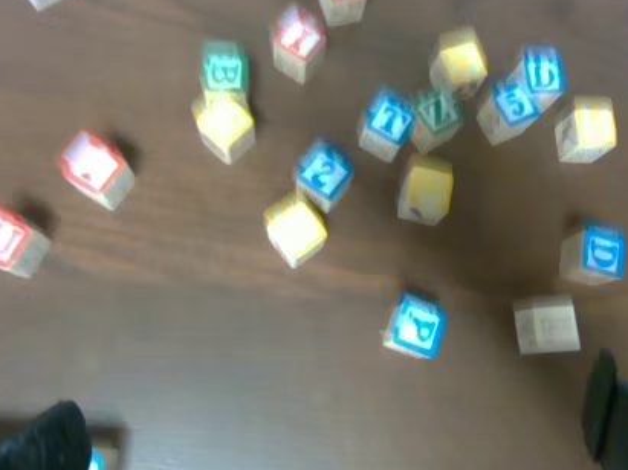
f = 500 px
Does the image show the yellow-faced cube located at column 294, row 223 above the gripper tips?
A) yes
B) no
A)
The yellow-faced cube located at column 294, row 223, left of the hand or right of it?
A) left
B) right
A)
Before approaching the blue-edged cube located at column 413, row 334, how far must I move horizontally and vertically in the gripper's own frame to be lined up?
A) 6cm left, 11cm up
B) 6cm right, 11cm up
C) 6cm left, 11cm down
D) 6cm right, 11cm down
D)
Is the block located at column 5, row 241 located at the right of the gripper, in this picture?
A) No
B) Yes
A)
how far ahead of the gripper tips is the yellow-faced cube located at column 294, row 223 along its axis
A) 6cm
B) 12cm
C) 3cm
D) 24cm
D)
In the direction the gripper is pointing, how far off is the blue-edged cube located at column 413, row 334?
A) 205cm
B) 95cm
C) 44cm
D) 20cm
D)
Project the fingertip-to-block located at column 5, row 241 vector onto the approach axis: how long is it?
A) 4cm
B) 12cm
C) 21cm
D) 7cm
C)
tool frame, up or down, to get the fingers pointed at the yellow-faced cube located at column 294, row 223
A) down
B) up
A)
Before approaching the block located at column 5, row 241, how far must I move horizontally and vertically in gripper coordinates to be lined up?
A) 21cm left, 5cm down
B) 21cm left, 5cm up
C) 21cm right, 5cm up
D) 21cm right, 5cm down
A)
